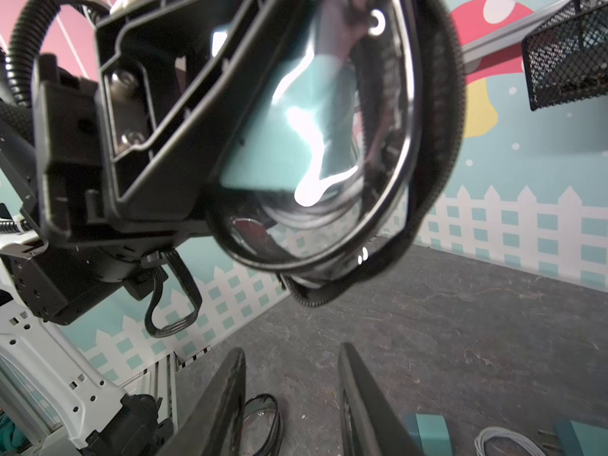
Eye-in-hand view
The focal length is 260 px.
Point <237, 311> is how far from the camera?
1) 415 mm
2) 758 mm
2
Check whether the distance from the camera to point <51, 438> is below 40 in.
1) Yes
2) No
1
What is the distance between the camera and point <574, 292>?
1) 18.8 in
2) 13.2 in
1
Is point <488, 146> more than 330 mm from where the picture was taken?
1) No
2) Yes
2
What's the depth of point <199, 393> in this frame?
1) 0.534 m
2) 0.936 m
1
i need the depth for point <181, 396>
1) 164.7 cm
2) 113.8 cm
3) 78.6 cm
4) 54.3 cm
4
